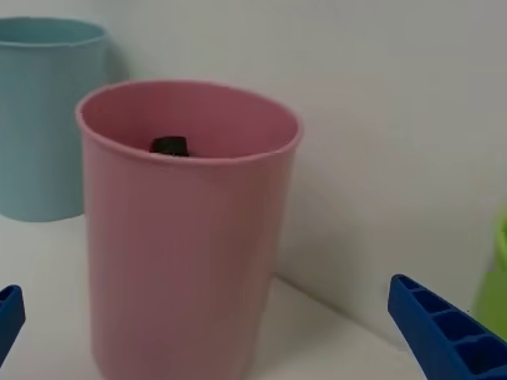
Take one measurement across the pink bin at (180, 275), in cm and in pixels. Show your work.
True size ~ 14.2 cm
Opposite edges: (88, 248), (278, 239)
Apparent size = sqrt((278 - 88)**2 + (248 - 239)**2) = 190 px
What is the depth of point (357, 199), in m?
0.462
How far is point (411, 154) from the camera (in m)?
0.417
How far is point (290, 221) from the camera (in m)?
0.520
